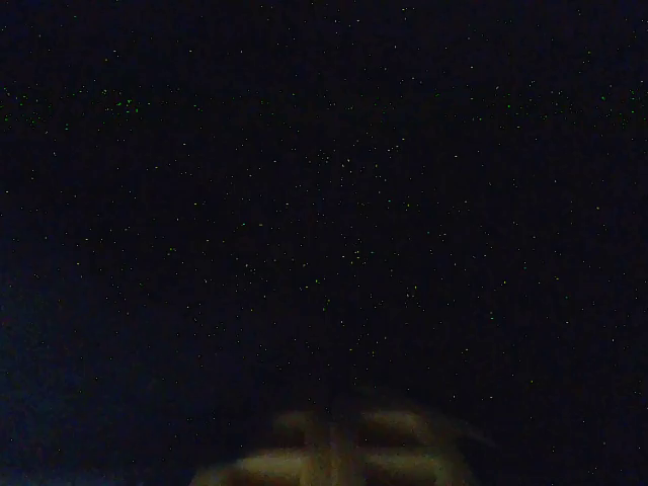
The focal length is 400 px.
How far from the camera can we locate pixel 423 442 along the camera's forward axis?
6.4cm

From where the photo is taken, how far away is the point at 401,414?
71mm

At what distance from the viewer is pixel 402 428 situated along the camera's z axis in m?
0.072

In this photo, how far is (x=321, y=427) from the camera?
2.62 inches

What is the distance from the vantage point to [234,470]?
0.197ft

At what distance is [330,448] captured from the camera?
0.200 ft

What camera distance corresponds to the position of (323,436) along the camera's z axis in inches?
2.52
